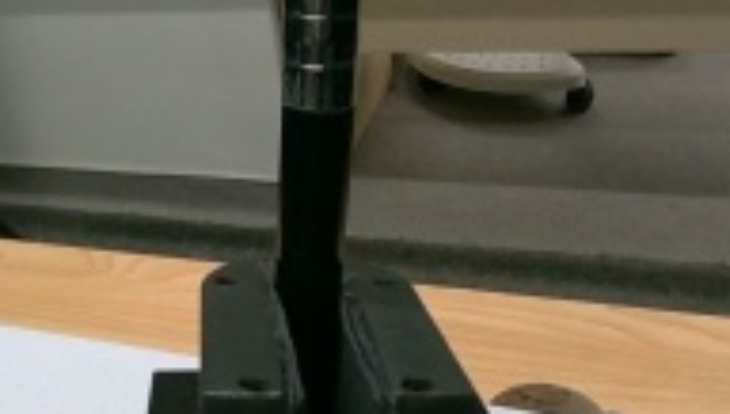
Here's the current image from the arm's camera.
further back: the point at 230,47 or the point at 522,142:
the point at 522,142
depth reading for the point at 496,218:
156cm
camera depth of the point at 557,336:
40cm
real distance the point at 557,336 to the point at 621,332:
3cm
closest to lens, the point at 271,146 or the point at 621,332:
the point at 621,332
